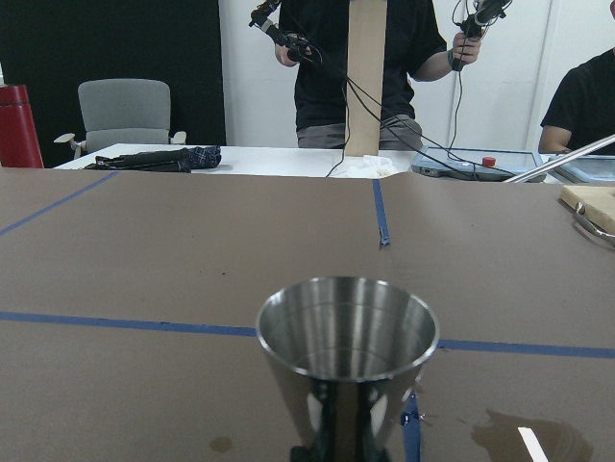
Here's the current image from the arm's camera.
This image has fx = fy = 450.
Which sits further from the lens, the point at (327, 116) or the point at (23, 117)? The point at (327, 116).
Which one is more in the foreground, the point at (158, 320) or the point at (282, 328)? The point at (282, 328).
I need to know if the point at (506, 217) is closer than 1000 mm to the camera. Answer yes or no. Yes.
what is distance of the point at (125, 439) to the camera About 227 mm.
